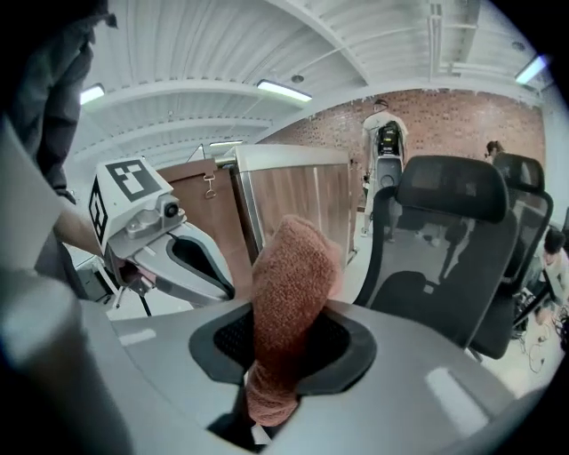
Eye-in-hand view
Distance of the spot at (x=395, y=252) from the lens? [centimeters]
Looks like 37.1 centimeters.
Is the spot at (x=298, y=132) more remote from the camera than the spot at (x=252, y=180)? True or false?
true
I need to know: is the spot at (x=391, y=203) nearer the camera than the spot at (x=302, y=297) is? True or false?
false
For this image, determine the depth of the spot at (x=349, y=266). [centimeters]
It's roughly 133.7 centimeters from the lens.
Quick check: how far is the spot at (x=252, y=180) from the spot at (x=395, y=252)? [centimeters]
I get 52.2 centimeters.
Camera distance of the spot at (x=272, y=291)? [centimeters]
About 7.0 centimeters.
